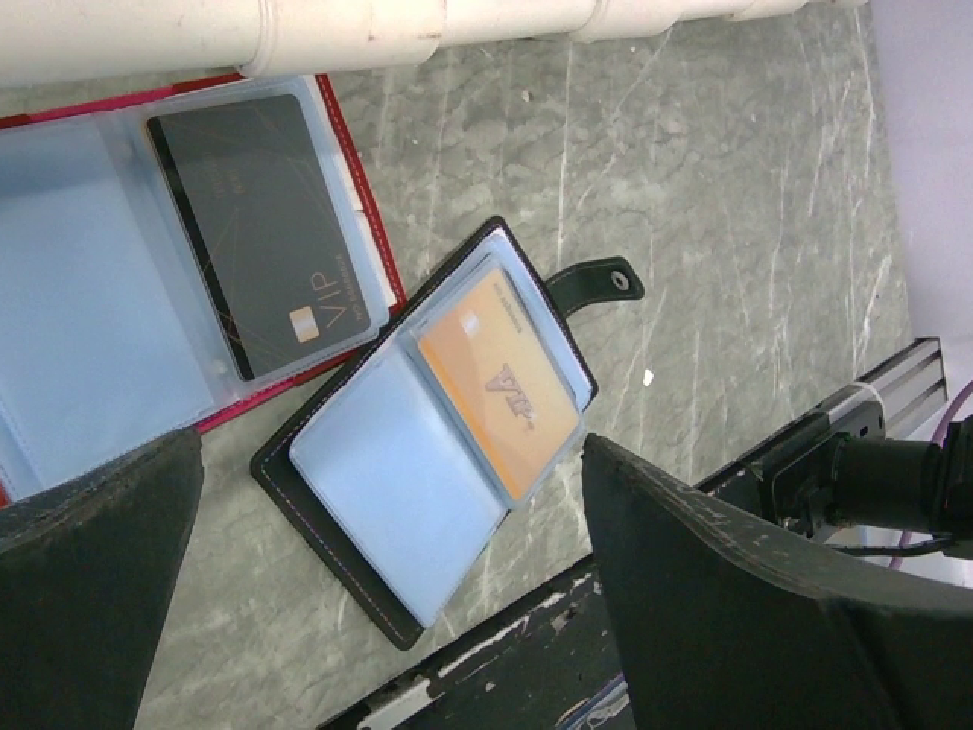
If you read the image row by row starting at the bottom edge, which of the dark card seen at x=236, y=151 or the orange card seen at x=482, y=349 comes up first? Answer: the orange card
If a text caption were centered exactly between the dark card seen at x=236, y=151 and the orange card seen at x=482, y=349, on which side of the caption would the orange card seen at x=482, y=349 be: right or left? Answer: right
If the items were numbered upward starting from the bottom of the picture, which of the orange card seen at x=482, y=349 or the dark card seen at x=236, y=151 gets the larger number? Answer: the dark card
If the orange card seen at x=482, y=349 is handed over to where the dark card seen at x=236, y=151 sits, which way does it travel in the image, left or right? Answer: left
